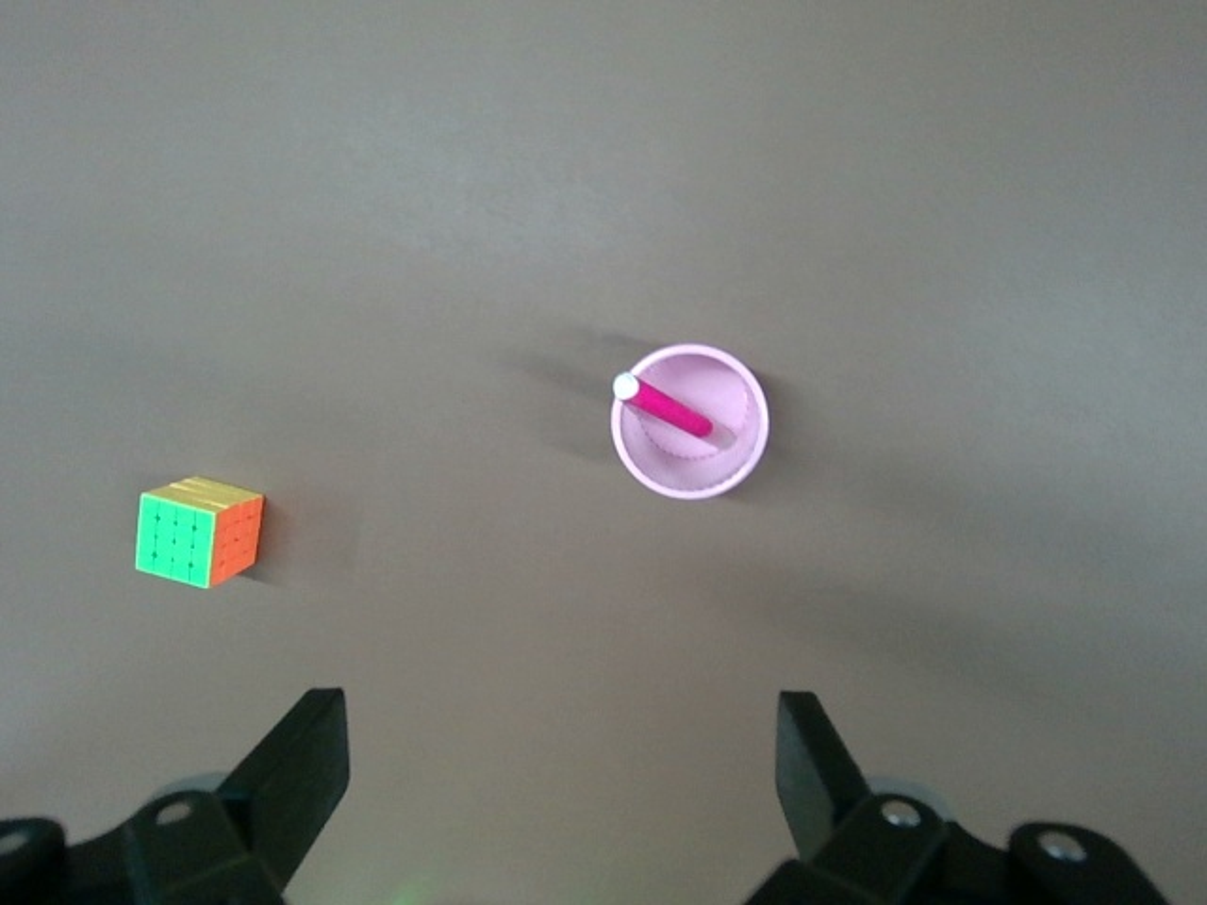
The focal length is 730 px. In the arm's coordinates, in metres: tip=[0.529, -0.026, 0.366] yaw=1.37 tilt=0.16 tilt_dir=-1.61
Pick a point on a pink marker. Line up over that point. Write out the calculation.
Pink marker: pixel (630, 387)
Going straight down, the gripper lands at: (673, 488)
Offset right in the image ≈ -0.015 m
Offset up in the image ≈ 0.074 m
Image right, in the arm's axes = (cos(yaw), sin(yaw)) = (cos(1.37), sin(1.37)) = (0.199, 0.980)
Image up, in the arm's axes = (-sin(yaw), cos(yaw)) = (-0.980, 0.199)
Move = offset right × image right + offset up × image up = -0.015 × (0.199, 0.980) + 0.074 × (-0.980, 0.199) = (-0.076, 0.000) m
New position = tip + move = (0.529, -0.026) + (-0.076, 0.000) = (0.453, -0.026) m
Distance to move = √((-0.076)² + 0.000²) = 0.076 m
Lined up to begin with (within 0.02 m)? 0.076 ≥ 0.02, so no
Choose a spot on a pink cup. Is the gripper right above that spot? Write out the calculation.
Pink cup: pixel (676, 462)
Going straight down, the gripper lands at: (673, 488)
Offset right in the image ≈ 0.004 m
Offset up in the image ≈ 0.021 m
Image right, in the arm's axes = (cos(yaw), sin(yaw)) = (cos(1.37), sin(1.37)) = (0.199, 0.980)
Image up, in the arm's axes = (-sin(yaw), cos(yaw)) = (-0.980, 0.199)
Move = offset right × image right + offset up × image up = 0.004 × (0.199, 0.980) + 0.021 × (-0.980, 0.199) = (-0.020, 0.008) m
New position = tip + move = (0.529, -0.026) + (-0.020, 0.008) = (0.509, -0.018) m
Distance to move = √((-0.020)² + 0.008²) = 0.022 m
Lined up (within 0.02 m)? 0.022 ≥ 0.02, so no
